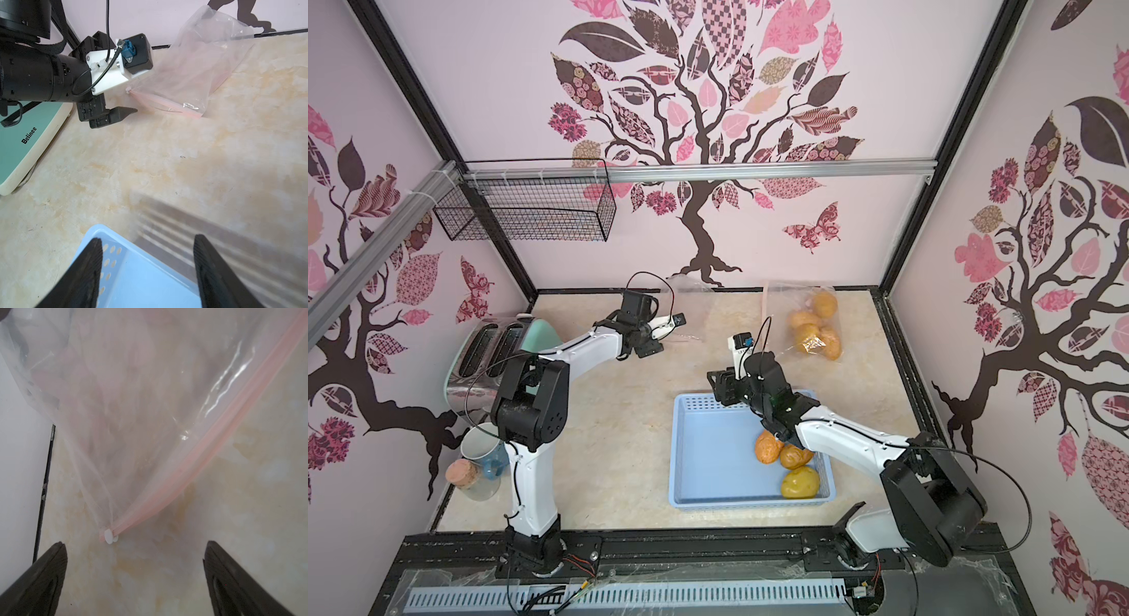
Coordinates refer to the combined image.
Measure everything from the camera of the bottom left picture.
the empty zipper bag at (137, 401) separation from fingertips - 12.1 cm.
